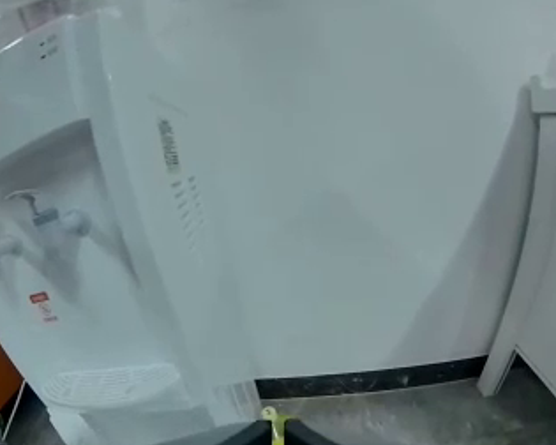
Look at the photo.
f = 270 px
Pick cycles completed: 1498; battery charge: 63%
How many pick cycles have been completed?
A total of 1498 pick cycles have been completed.
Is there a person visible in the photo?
No, there is not.
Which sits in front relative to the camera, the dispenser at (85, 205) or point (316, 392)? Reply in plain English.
the dispenser at (85, 205)
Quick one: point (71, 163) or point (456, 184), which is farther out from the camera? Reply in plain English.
The more distant is point (456, 184).
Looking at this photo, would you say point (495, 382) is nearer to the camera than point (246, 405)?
nope
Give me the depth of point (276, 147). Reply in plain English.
I'd say 0.517 metres.
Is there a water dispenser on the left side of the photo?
Yes, a white water dispenser stands on the left side.
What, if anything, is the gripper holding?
Nothing that can be seen.
